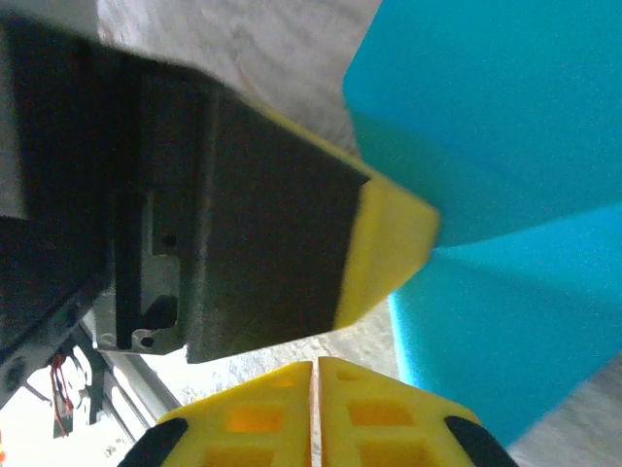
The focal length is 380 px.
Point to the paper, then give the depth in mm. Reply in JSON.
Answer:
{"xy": [504, 147], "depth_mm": 93}

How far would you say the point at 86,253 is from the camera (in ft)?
0.23

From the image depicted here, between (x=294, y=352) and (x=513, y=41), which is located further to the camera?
(x=294, y=352)

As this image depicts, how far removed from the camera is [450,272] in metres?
0.11

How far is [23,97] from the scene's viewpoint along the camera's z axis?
4.6cm

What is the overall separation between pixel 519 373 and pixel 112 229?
0.10m

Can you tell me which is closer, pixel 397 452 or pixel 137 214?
pixel 397 452

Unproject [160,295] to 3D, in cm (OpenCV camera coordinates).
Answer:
(-3.5, 1.4, 8.8)

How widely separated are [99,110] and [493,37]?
0.09m

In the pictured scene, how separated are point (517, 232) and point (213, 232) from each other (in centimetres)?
7.3

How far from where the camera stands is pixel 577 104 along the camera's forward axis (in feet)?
0.27

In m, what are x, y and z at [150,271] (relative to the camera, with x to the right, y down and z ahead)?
(-0.037, 0.009, 0.085)

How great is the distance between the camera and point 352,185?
0.07 metres

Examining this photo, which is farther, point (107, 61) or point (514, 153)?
point (514, 153)

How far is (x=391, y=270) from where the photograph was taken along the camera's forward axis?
9.1 cm

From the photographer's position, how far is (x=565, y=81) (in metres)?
0.08

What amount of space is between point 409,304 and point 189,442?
0.249 ft

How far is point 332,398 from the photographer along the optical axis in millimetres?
70
